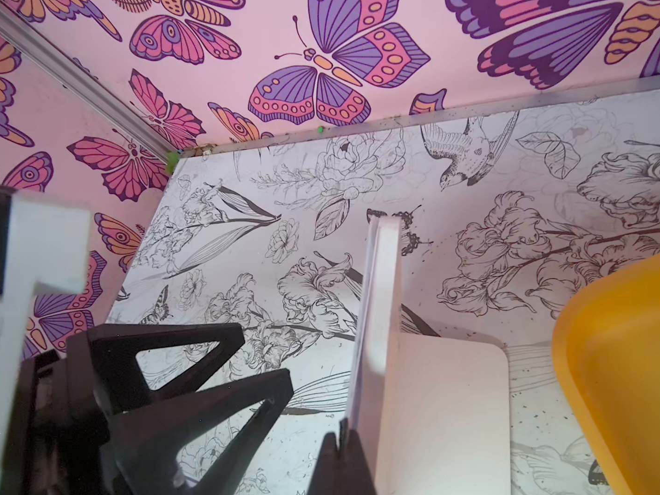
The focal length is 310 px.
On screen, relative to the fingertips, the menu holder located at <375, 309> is higher.
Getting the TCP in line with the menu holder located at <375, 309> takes 1 cm to the right and 3 cm up.
